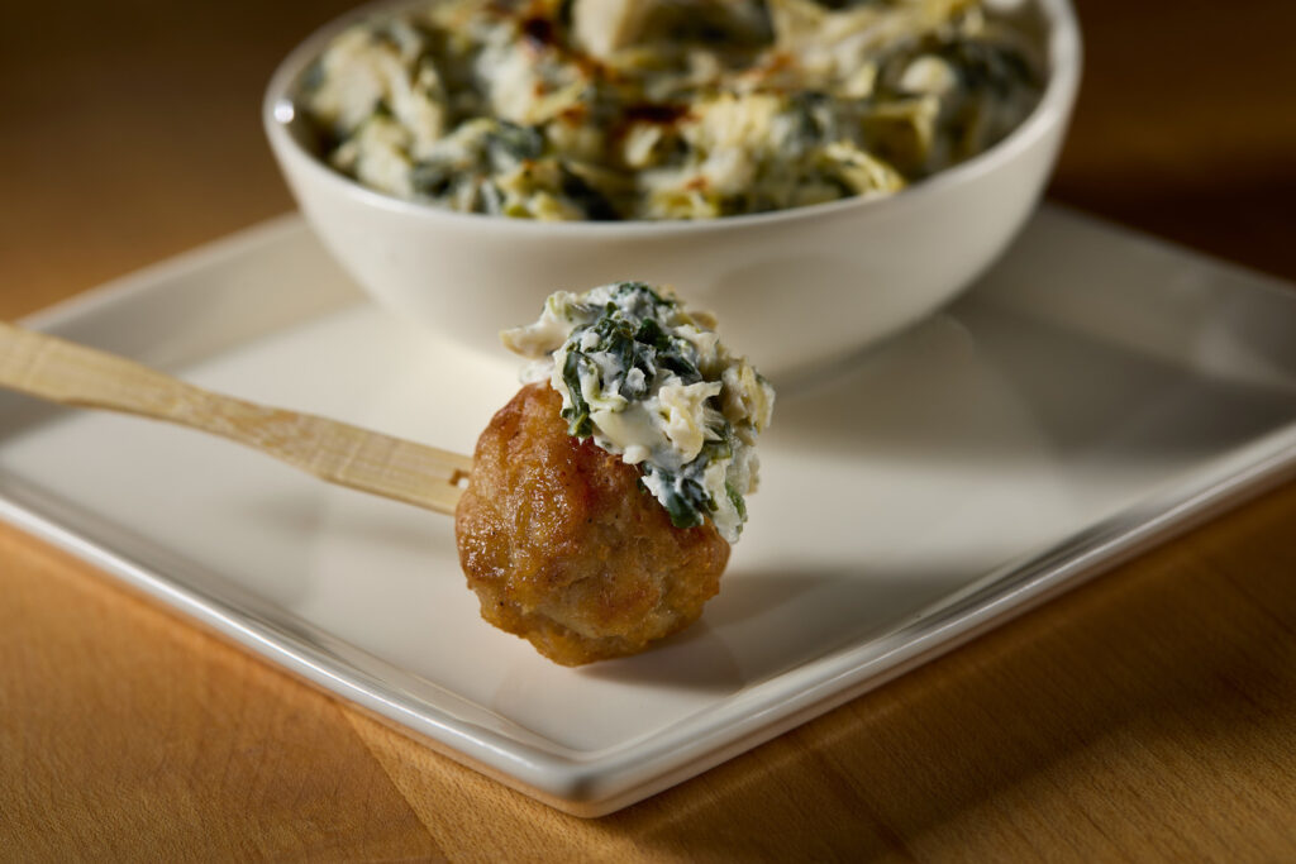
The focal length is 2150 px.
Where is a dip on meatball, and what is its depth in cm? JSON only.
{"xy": [610, 475], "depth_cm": 24.5}
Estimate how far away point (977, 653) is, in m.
0.261
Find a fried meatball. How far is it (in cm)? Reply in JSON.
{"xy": [575, 540], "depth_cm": 24.4}
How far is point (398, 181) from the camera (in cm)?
30.1
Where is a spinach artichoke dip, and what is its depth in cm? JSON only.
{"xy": [654, 394], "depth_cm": 24.4}
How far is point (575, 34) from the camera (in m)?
0.321
